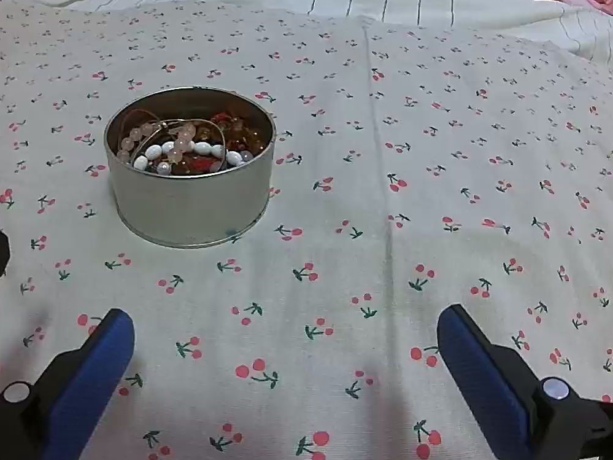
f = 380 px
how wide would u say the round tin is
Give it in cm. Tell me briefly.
For the round tin, the width is 8.7 centimetres.
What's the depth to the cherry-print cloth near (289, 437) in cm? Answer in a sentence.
The scene depth at the cherry-print cloth near (289, 437) is 13.0 centimetres.
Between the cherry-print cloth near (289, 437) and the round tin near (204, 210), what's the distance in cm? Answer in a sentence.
Measured in 3D, the distance from the cherry-print cloth near (289, 437) to the round tin near (204, 210) is 11.5 centimetres.
